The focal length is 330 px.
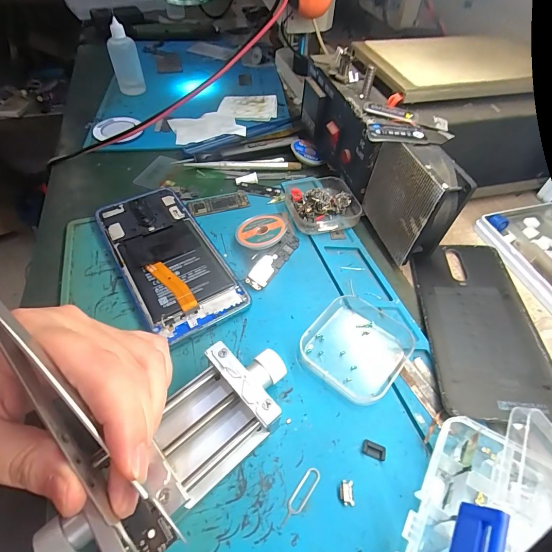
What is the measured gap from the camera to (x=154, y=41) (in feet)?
1.846

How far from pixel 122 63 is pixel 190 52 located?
6.36 inches

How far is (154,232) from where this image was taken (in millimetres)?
288

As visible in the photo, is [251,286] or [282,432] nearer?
[282,432]

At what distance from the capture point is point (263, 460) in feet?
0.626

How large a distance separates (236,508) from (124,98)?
494 millimetres

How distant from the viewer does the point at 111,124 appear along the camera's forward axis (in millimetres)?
403

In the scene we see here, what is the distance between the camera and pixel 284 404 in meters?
0.211

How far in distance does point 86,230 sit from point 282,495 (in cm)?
26.7

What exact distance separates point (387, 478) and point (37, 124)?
3.610 ft

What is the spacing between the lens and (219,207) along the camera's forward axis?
322 mm

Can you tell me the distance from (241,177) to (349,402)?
247 millimetres

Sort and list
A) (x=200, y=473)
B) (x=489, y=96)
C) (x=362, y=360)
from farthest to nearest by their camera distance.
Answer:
(x=489, y=96)
(x=362, y=360)
(x=200, y=473)

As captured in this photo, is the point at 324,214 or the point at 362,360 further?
the point at 324,214

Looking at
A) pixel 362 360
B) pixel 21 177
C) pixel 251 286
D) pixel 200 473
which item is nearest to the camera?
pixel 200 473

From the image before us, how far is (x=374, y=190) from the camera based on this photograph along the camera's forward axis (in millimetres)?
295

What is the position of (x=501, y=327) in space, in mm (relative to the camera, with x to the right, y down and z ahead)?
(164, 37, 241)

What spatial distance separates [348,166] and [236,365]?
0.688 ft

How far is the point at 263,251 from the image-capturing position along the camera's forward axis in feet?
0.916

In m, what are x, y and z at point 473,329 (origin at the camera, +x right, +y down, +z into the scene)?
(0.145, 0.039, 0.241)

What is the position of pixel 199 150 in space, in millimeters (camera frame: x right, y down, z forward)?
(-86, -140, 368)

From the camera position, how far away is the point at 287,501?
0.179 m

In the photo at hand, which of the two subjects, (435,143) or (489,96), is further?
(489,96)
